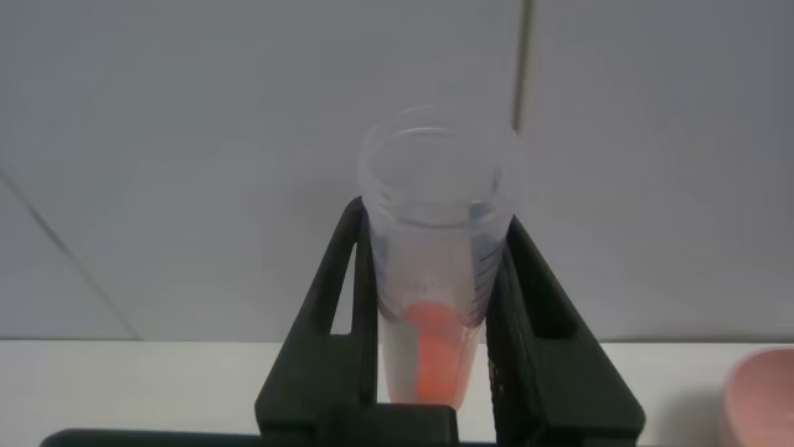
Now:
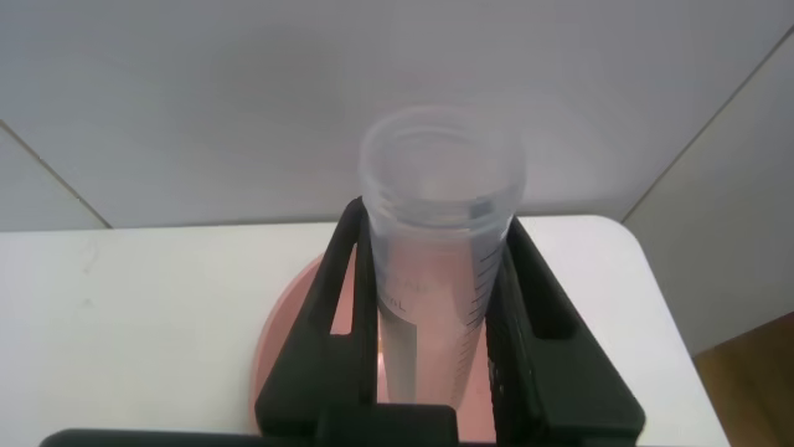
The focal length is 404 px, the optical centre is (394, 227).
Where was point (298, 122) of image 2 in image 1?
[680, 279]
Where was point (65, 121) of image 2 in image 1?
hidden
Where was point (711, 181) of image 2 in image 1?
out of view
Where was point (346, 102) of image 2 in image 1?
[719, 268]
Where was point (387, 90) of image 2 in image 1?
[749, 262]
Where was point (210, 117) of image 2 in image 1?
[629, 276]
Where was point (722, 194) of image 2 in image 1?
out of view
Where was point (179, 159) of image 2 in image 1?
[587, 299]
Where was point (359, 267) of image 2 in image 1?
on the gripper
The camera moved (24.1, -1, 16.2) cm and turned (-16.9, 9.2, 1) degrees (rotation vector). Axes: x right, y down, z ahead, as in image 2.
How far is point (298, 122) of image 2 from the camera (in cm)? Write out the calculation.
Match in image 1: (680, 279)
Lens distortion: small
Corrected for the turn = (680, 279) rotated by (16.9, -9.2, -1) degrees = (593, 155)
Shift in x = 593 − 298 = 295 px
Pixels from centre = 593 − 394 = 199 px
Depth = (focal length × move right − pixels from centre × move ahead) / shift = (404 × 24.1 − 199 × 16.2) / 295 = (9736.4 − 3223.8) / 295 = 6512.6 / 295 = 22.1 cm
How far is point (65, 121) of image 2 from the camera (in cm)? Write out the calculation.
Match in image 1: hidden, so can't triangulate
Estimated depth ≈ 20.3 cm
